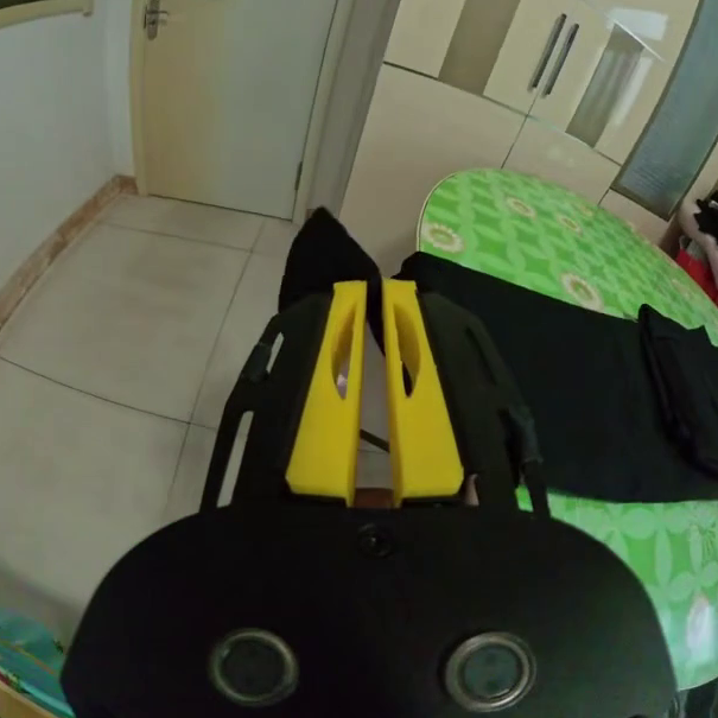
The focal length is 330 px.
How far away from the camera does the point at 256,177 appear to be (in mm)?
1817

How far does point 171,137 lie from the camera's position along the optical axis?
5.090 ft

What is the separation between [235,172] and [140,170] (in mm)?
677

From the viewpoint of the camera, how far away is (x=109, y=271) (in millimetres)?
1414

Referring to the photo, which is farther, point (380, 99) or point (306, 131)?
point (306, 131)

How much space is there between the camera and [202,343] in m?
1.38

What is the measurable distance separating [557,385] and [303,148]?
1900 millimetres

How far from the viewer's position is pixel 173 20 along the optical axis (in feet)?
3.25

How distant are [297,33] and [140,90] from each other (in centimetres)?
103.0

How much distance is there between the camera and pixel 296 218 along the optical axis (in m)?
2.00

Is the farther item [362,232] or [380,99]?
[362,232]

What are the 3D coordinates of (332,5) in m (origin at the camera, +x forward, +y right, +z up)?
(1.013, -0.138, 1.702)

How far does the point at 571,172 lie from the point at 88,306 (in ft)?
7.63

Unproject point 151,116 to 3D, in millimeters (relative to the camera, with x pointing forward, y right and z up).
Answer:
(1429, -1305, 1399)

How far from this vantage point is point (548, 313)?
44.3 cm

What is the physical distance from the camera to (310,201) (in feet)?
6.26

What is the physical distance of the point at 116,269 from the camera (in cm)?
143.5

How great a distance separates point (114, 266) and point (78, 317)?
14.53 inches

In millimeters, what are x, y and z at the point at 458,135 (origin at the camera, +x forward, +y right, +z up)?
(1048, 391, 837)

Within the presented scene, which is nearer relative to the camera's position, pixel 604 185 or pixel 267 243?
pixel 604 185

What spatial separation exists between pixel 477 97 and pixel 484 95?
1.18 inches
